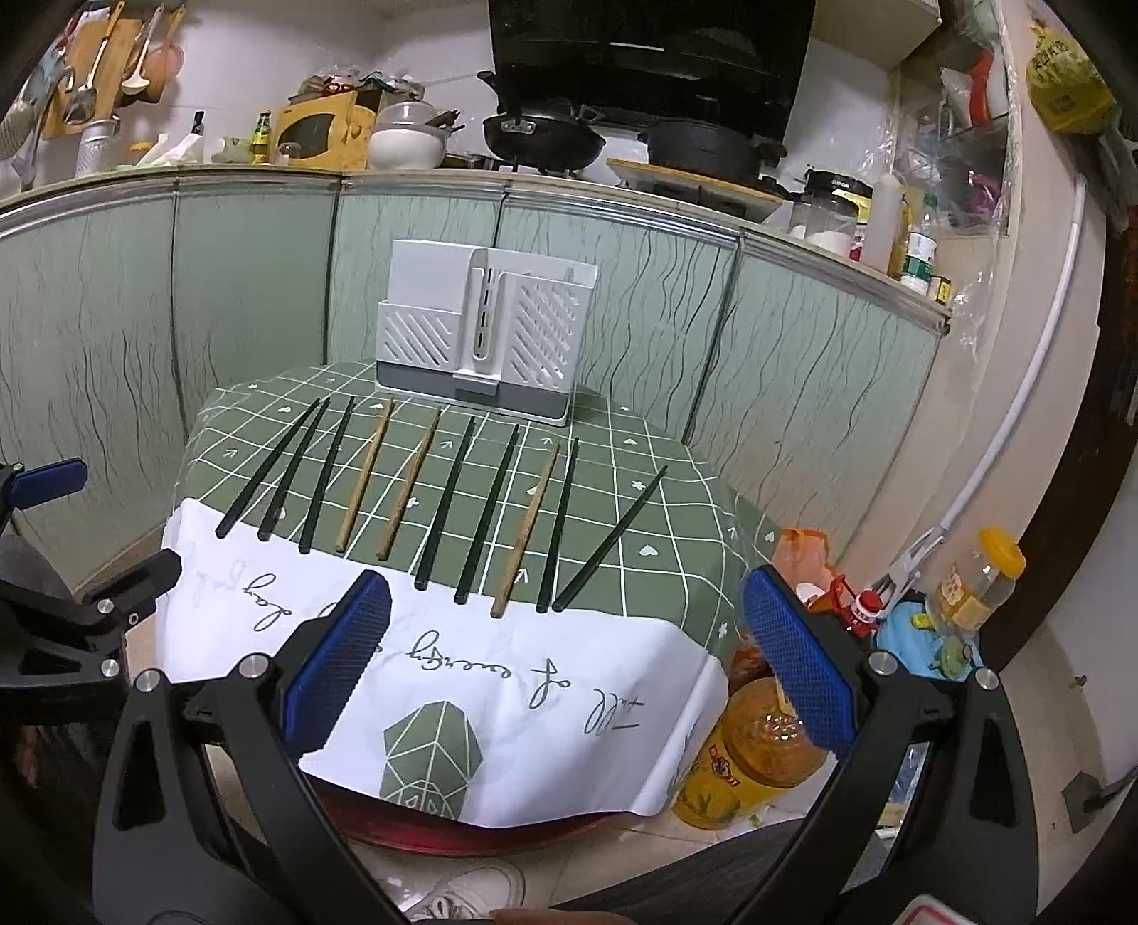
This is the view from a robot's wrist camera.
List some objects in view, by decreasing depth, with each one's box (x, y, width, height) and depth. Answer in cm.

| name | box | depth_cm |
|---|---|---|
| black cooking pot | [478, 71, 127, 102] | 84.4 |
| wooden cutting board | [607, 158, 177, 65] | 81.5 |
| black cooking pot | [639, 119, 147, 67] | 76.2 |
| white bowl | [368, 125, 78, 44] | 73.2 |
| white bowl | [376, 101, 62, 26] | 72.6 |
| green checkered tablecloth | [174, 362, 603, 296] | 33.6 |
| black chopstick | [536, 438, 44, 175] | 27.8 |
| black chopstick | [257, 396, 73, 146] | 27.6 |
| black chopstick | [414, 417, 61, 174] | 27.3 |
| wooden chopstick | [490, 441, 70, 177] | 25.8 |

